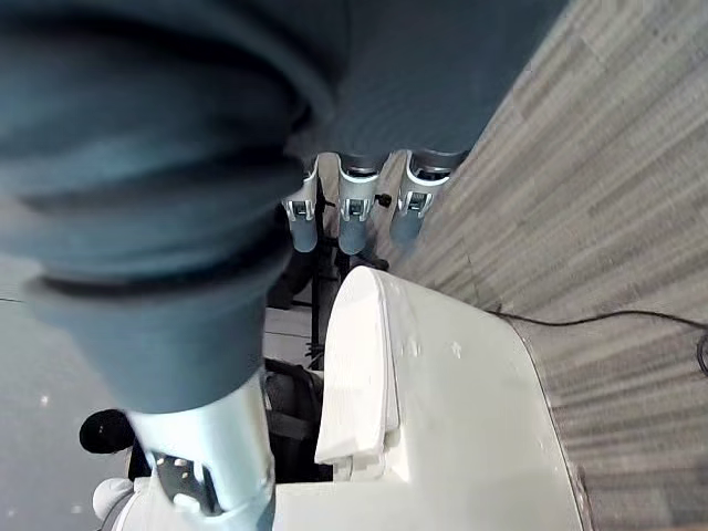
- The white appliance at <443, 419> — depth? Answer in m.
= 0.540
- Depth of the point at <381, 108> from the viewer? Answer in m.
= 0.069
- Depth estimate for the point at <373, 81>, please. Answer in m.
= 0.062
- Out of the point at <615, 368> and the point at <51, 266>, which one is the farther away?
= point at <615, 368>
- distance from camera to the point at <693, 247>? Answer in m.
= 0.514
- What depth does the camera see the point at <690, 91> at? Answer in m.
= 0.540
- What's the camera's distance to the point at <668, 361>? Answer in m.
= 0.521
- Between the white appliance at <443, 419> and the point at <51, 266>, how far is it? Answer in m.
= 0.580
